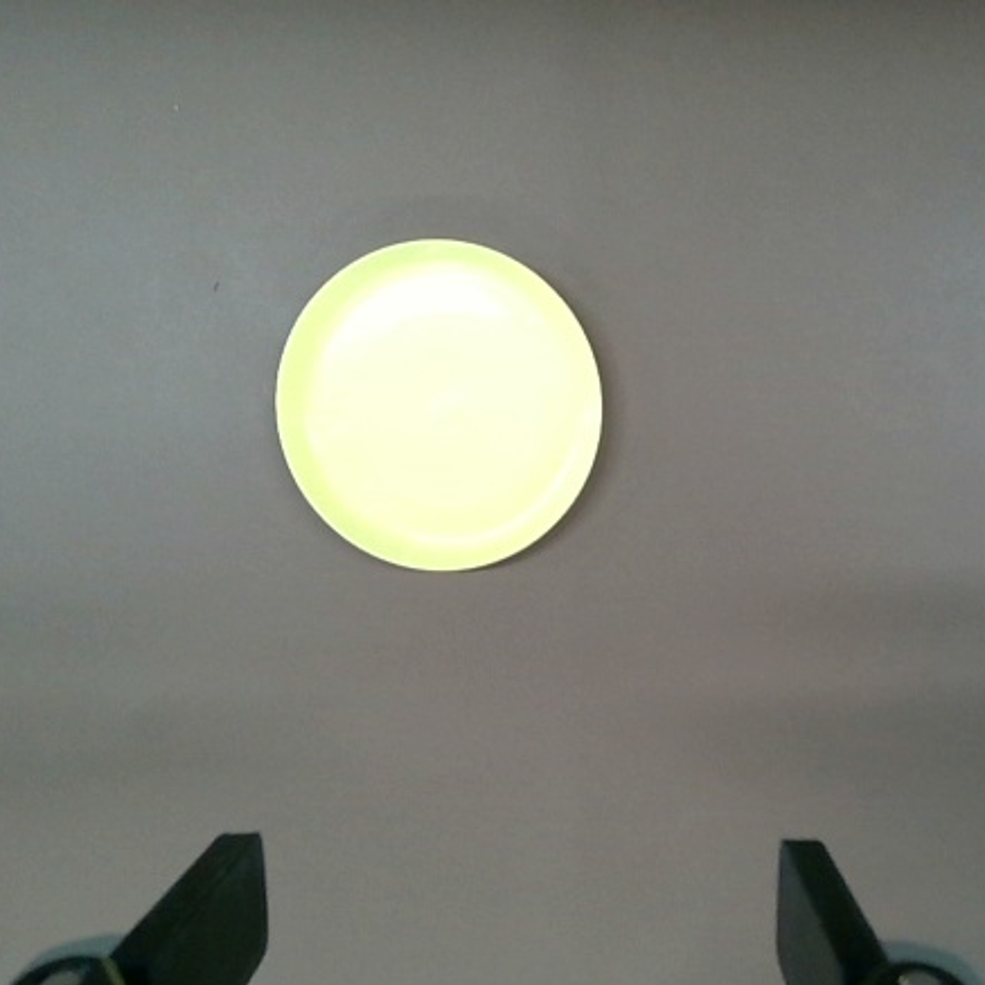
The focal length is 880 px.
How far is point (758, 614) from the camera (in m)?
0.516
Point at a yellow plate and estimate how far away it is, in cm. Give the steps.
Pixel: (440, 400)
Opposite edges: (322, 288), (556, 522)
Size in the image = √((556 - 322)² + (522 - 288)²) = 331 px
True size ≈ 18.5 cm
Distance = focal length × true size / size in the image = 880 × 18.5 / 331 = 49.2 cm
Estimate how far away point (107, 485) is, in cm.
51.8
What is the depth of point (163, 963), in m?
0.114
